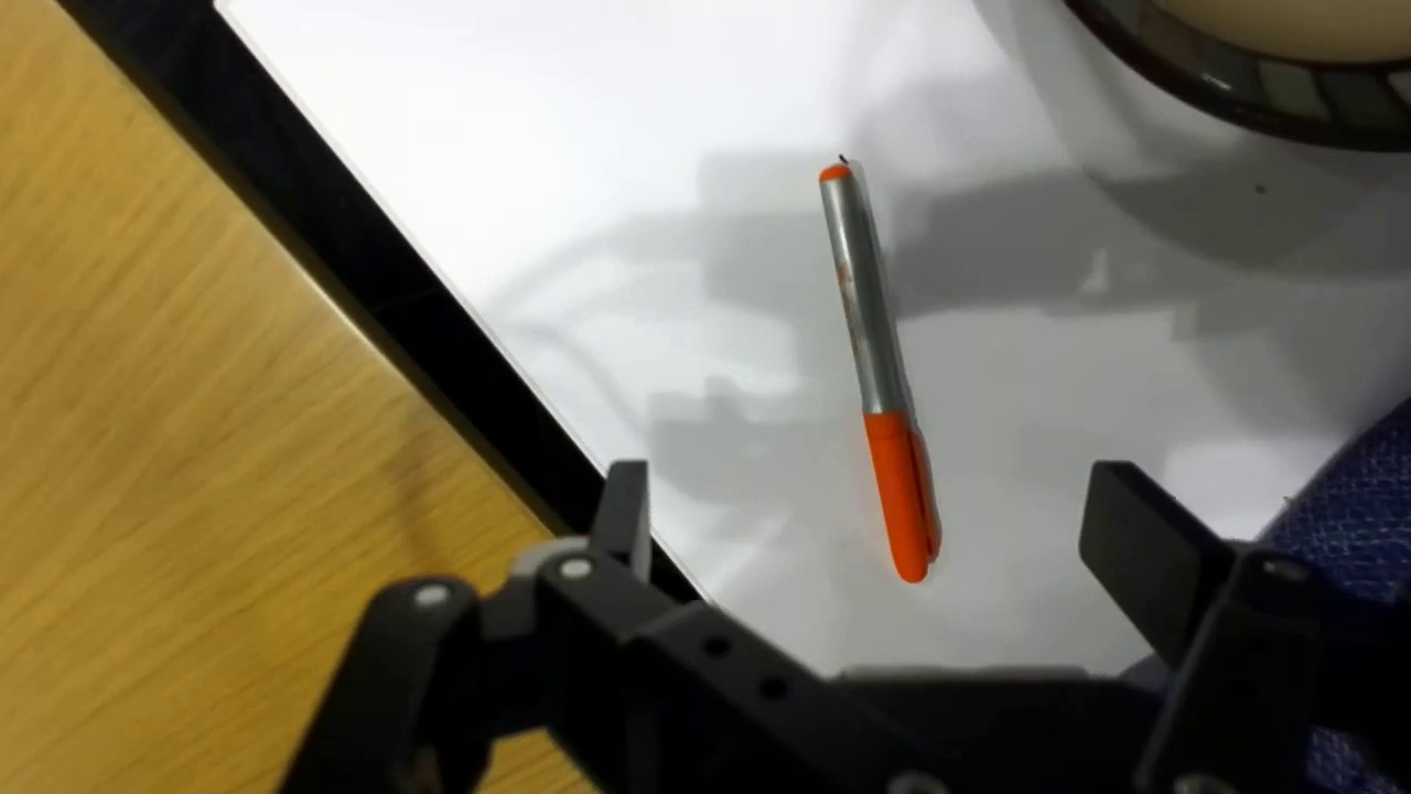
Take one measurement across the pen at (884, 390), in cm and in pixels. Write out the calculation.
Real size: about 14.1 cm
Endpoints: (838, 161), (923, 577)
Apparent size = sqrt((923 - 838)^2 + (577 - 161)^2) = 425 px
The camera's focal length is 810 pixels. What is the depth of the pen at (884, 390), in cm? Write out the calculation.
Depth = focal length * real size / apparent size = 810 * 14.1 / 425 = 26.9 cm
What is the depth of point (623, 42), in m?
0.23
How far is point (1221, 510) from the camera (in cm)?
26.6
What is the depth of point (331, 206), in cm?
25.6
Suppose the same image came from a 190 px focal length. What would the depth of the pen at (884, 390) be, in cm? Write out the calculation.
Depth = focal length * real size / apparent size = 190 * 14.1 / 425 = 6.3 cm
